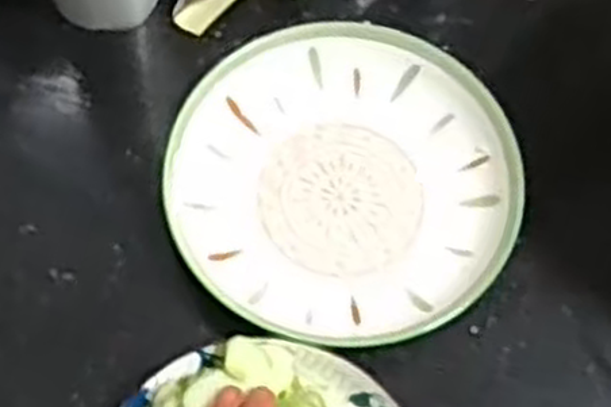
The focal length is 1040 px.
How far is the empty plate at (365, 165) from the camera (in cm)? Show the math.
Edge pixels: (160, 186), (526, 186)
True span ≈ 21.6 cm
Apparent span = 526 - 160 = 366 px
Distance from the camera = focal length × true span / apparent span = 1040 × 21.6 / 366 = 61.4 cm
